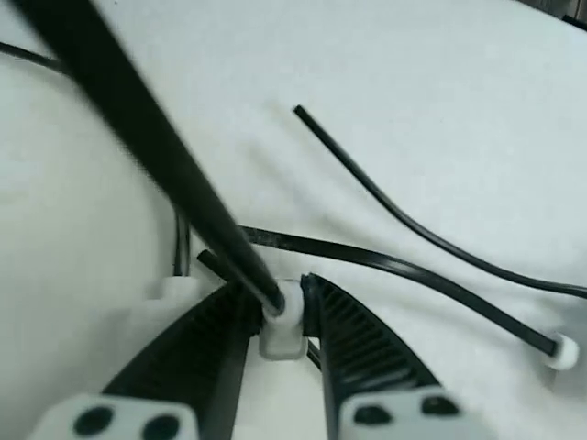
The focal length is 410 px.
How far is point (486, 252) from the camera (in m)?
0.156
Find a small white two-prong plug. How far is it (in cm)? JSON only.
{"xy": [282, 323], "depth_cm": 11.8}
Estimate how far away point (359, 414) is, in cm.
7.5
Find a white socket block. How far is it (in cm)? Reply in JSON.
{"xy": [165, 291], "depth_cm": 13.5}
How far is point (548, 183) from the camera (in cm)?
16.5
